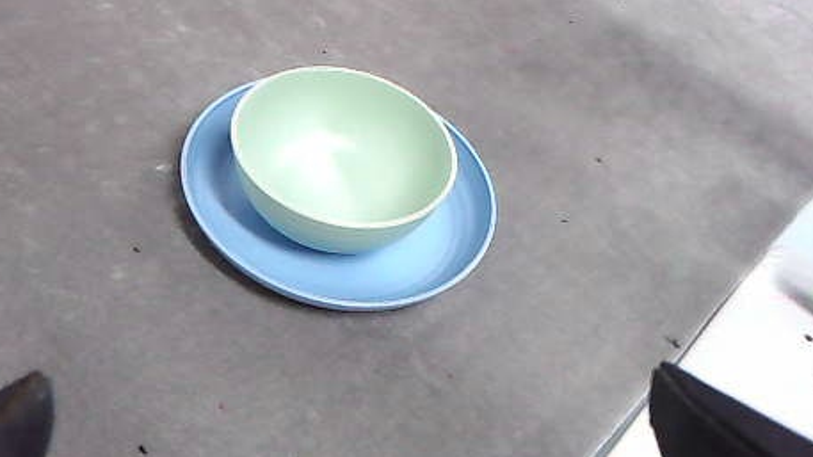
How much left-right adjustment before the fingers are lined up with the green bowl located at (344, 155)? [cm]
Answer: Left by 0.9 centimeters
Tell me which way, left or right, the TCP should go for the blue plate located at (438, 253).
[A] right
[B] left
Answer: A
Need depth of the blue plate from the camera.
[A] 50.2 centimeters
[B] 108.6 centimeters
[C] 234.7 centimeters
[D] 23.2 centimeters
Answer: A
Given the gripper's current pointing direction, how far ahead of the fingertips is the green bowl?
[A] 27.2 centimeters
[B] 41.9 centimeters
Answer: B
